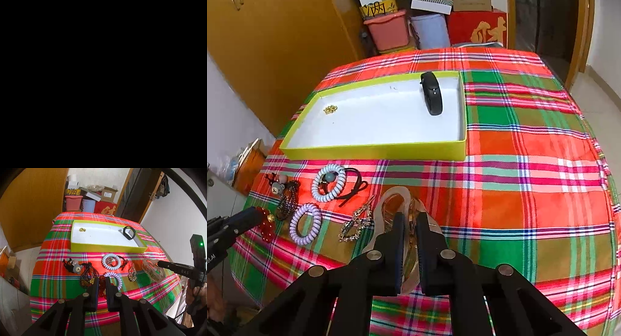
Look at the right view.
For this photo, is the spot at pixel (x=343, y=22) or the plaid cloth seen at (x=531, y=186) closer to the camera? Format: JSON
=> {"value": "plaid cloth seen at (x=531, y=186)"}
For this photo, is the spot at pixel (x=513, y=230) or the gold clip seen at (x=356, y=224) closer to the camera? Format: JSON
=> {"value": "spot at pixel (x=513, y=230)"}
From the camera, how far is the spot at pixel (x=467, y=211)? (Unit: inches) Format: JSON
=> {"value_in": 6.9}
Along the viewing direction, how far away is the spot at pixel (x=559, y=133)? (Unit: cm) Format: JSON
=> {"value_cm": 19.7}
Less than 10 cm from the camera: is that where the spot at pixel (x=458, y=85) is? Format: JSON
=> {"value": false}
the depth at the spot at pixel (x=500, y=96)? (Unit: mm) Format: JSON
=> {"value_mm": 257}
